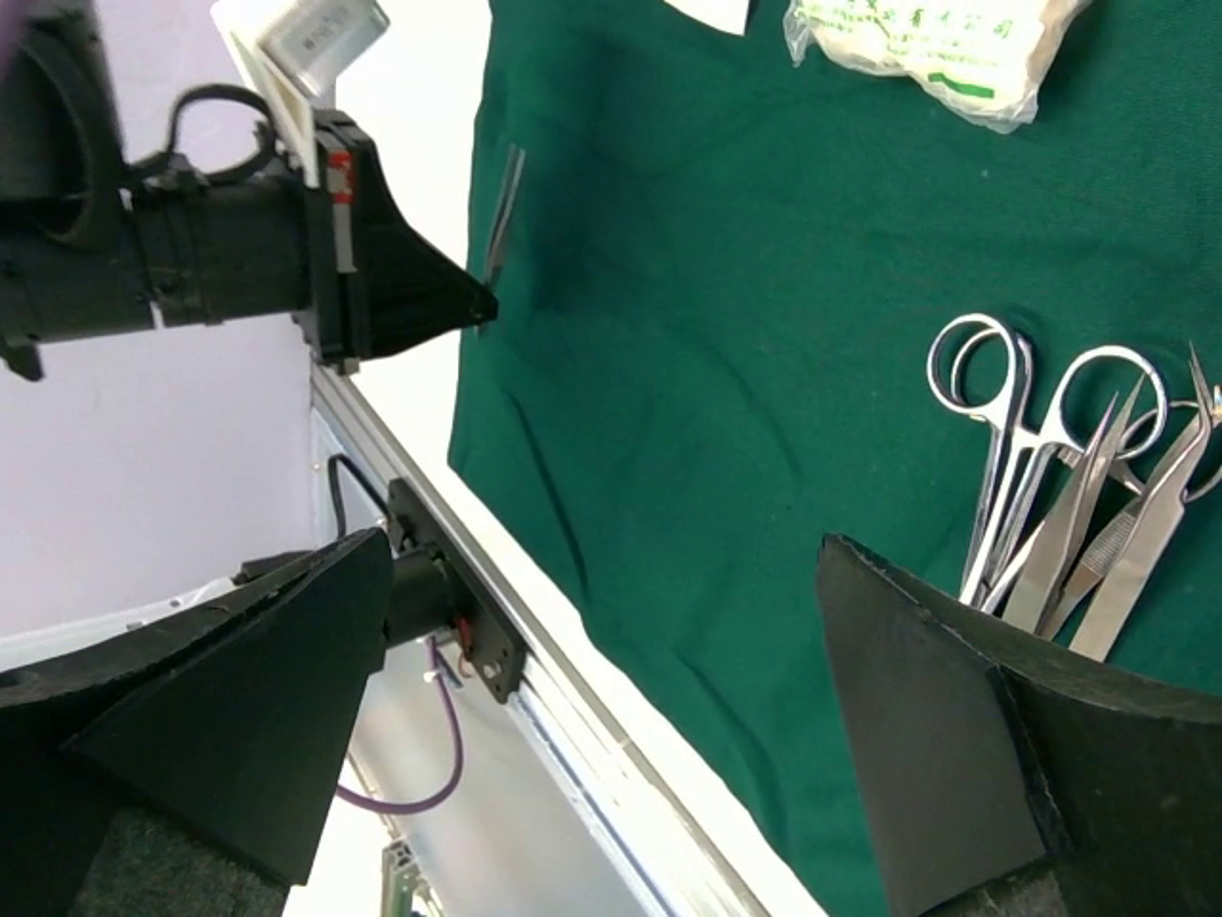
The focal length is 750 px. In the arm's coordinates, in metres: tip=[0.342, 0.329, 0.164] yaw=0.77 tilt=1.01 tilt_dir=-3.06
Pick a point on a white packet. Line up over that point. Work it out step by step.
White packet: at (982, 56)
Where the gripper would land: (971, 424)
Offset right in the picture ≈ 0.001 m
Offset up in the picture ≈ 0.103 m
Picture right, in the arm's axes = (cos(yaw), sin(yaw)) = (cos(0.77), sin(0.77)) = (0.718, 0.696)
Picture up, in the arm's axes = (-sin(yaw), cos(yaw)) = (-0.696, 0.718)
Move = offset right · picture right + offset up · picture up = 0.001 · (0.718, 0.696) + 0.103 · (-0.696, 0.718) = (-0.071, 0.075) m
Goal = tip + move = (0.342, 0.329) + (-0.071, 0.075) = (0.271, 0.404) m
Distance to move = √((-0.071)² + 0.075²) = 0.103 m
Lined up to begin with (within 0.02 m)? 0.103 ≥ 0.02, so no
